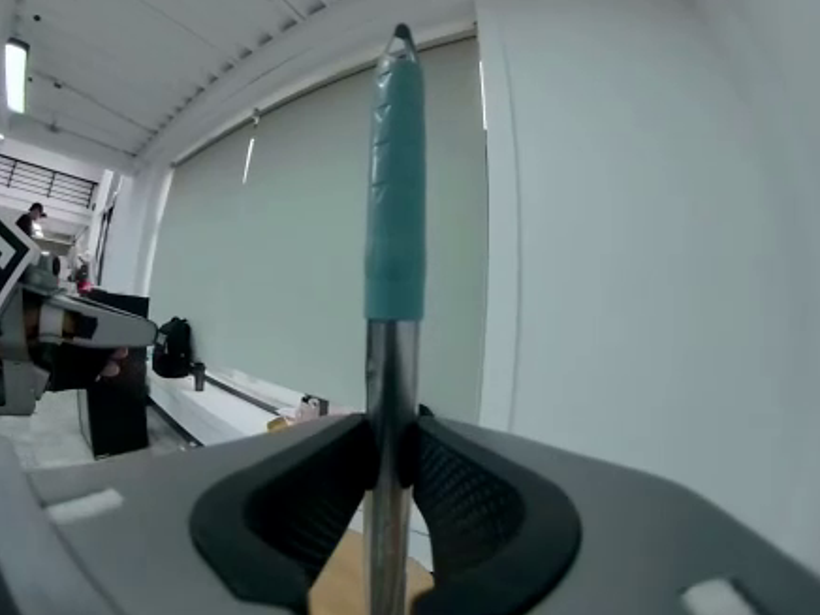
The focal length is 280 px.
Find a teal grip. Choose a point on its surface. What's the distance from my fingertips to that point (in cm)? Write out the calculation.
Where the fingertips would meet: pixel (376, 414), depth: about 10.7 cm
Teal grip: pixel (397, 123), depth: about 9.3 cm
Forward = object depth - fingertip depth = 9.3 - 10.7 = -1.4 cm
Right of the fingertips: about 0.8 cm
Down from the fingertips: about -10.9 cm
Distance = sqrt(forward^2 + right^2 + down^2) = sqrt((-1.4)^2 + 0.8^2 + (-10.9)^2) = 11.0 cm
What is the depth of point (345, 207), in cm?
139.9
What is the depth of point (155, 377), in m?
1.953
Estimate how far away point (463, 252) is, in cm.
112.2
